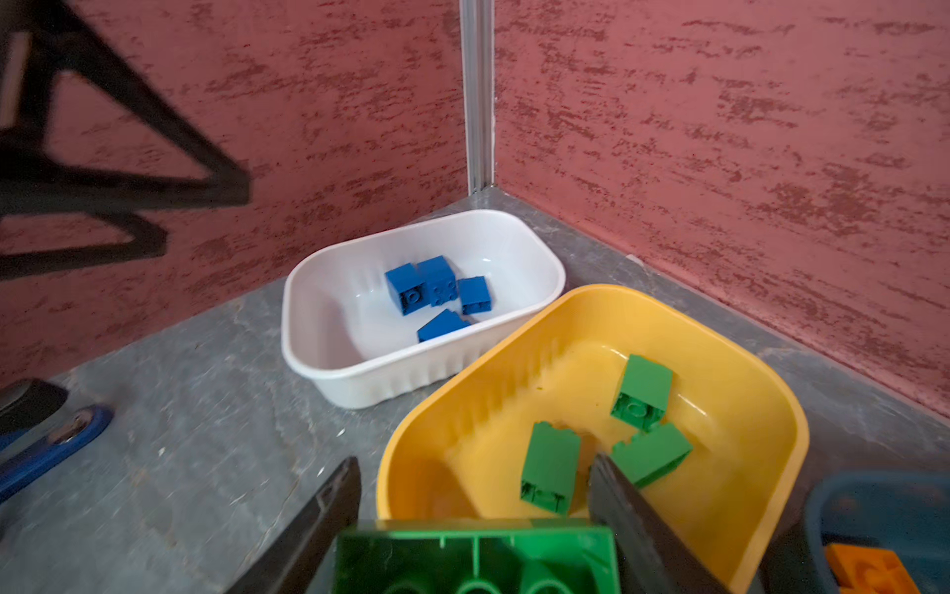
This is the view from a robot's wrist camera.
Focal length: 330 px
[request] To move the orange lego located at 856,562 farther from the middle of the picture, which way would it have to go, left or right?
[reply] right
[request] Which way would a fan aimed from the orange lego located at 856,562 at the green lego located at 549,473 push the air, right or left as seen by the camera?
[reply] left
